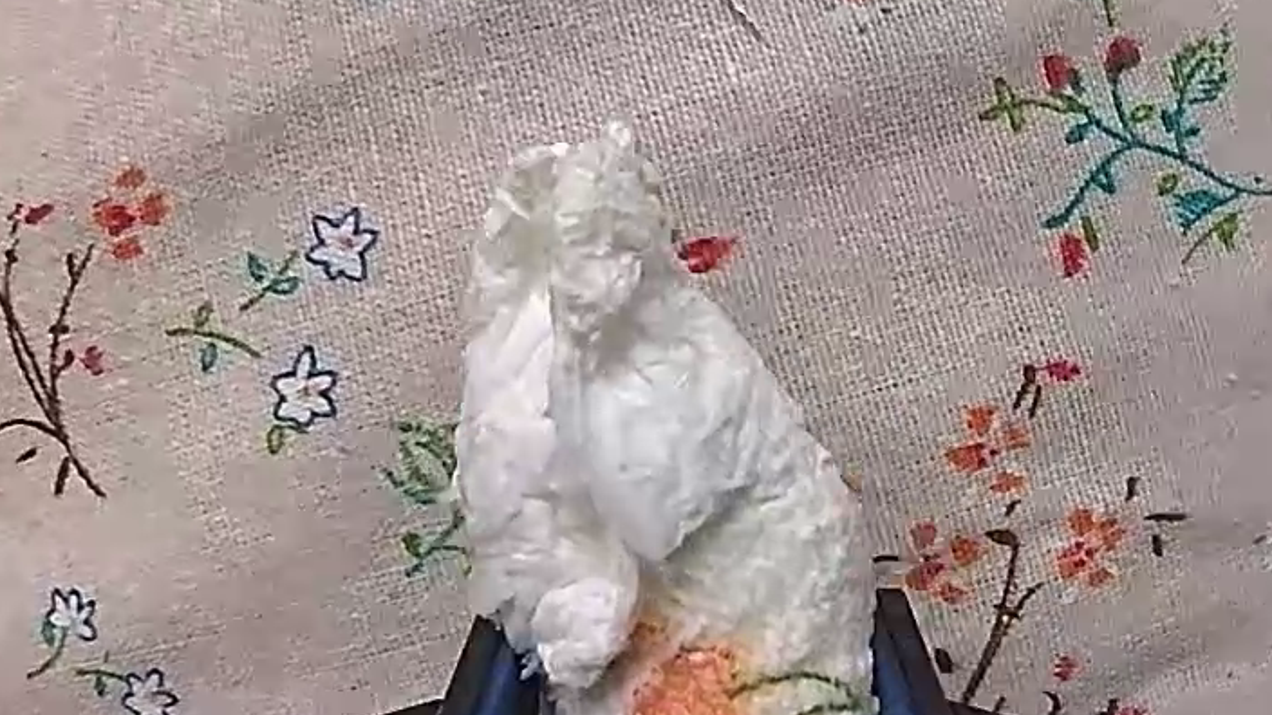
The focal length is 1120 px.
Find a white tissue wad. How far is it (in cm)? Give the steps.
Position in the image: (662, 533)
Edges: (514, 643), (857, 512)
Size in pixels = sqrt((857 - 514)^2 + (643 - 512)^2) = 367 px
Actual size ≈ 3.6 cm
Distance from the camera = focal length * actual size / size in pixels = 1120 * 3.6 / 367 = 11.0 cm
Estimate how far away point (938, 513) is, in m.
0.128
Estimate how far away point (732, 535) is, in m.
0.106
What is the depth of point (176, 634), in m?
0.124
